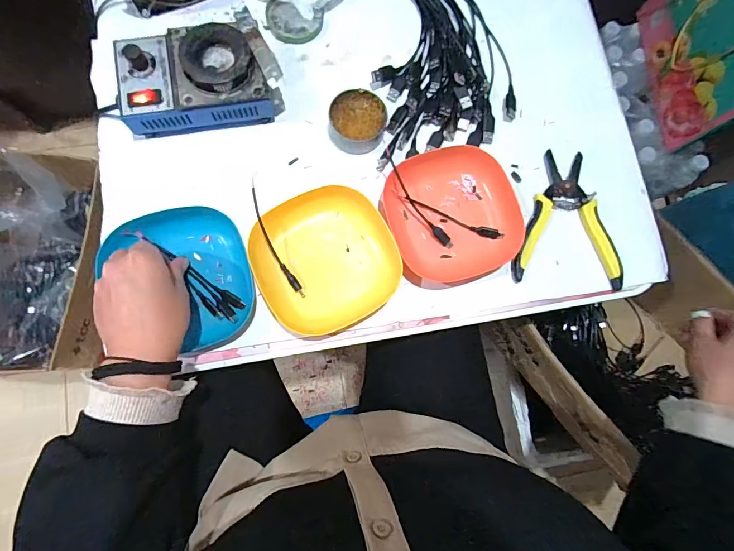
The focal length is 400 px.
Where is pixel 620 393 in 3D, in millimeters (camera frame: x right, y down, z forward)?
(414, 192, 645)

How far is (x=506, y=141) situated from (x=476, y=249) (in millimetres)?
139

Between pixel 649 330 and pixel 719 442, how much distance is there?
0.39 metres

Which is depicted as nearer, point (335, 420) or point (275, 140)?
point (335, 420)

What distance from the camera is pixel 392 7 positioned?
1.588ft

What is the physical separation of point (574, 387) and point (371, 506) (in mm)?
389

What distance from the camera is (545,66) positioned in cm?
48.2

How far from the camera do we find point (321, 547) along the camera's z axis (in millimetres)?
334

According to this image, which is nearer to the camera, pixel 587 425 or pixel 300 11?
pixel 300 11

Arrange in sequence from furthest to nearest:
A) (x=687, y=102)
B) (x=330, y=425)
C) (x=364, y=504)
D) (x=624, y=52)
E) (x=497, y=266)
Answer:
1. (x=624, y=52)
2. (x=687, y=102)
3. (x=497, y=266)
4. (x=330, y=425)
5. (x=364, y=504)

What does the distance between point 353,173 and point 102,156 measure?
0.887 ft

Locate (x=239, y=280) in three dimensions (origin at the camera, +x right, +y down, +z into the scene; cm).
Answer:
(-13.1, 0.5, 40.8)

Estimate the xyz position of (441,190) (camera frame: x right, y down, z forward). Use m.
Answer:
(0.084, -0.095, 0.447)

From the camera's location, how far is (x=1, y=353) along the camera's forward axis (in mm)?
676

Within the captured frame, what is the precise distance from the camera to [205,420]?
1.381 ft

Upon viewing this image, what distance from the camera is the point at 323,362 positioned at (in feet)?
2.98

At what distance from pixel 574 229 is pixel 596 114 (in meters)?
0.15

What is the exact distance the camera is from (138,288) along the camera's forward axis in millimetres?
325

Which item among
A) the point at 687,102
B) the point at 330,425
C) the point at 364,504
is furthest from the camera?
the point at 687,102

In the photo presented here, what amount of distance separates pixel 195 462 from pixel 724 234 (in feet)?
2.71

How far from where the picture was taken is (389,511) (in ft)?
0.84

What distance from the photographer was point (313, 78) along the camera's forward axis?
0.46m
